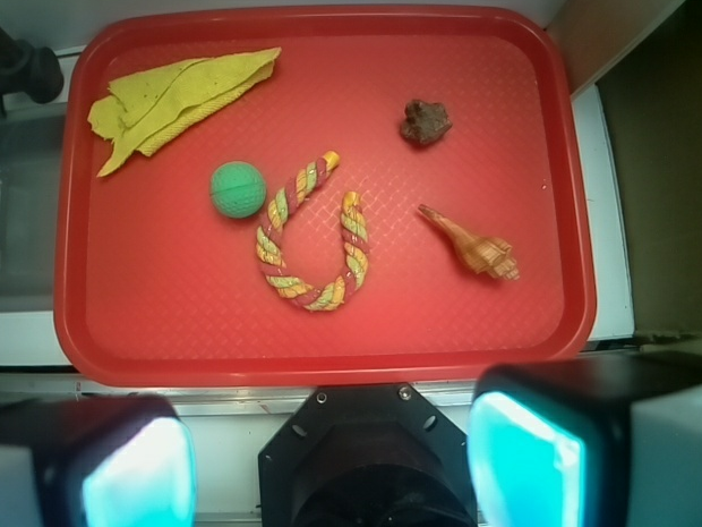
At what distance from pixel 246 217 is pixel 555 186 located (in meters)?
0.242

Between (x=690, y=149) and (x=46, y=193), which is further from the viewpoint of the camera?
(x=46, y=193)

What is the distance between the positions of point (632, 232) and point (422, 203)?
6.86 inches

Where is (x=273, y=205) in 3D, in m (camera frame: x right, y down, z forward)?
(-0.056, -0.042, 0.269)

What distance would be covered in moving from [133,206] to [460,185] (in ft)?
0.848

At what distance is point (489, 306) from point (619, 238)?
0.127 m

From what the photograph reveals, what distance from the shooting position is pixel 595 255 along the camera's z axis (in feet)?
0.979

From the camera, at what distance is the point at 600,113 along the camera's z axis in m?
0.310

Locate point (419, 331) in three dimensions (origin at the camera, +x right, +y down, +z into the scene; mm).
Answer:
(52, 51, 283)

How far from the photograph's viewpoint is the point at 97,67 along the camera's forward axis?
0.944 feet

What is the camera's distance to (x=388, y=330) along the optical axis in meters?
0.282

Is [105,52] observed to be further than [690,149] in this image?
Yes

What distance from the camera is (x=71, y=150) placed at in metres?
0.276

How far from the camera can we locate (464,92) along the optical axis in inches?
11.90

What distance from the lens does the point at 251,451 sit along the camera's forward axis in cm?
27.1

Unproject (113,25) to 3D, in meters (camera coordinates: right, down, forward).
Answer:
(-0.199, -0.201, 0.288)

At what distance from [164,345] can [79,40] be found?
279 millimetres

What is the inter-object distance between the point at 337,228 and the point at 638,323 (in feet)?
0.837

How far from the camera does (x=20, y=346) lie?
0.897 feet

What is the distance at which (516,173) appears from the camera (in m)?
0.298
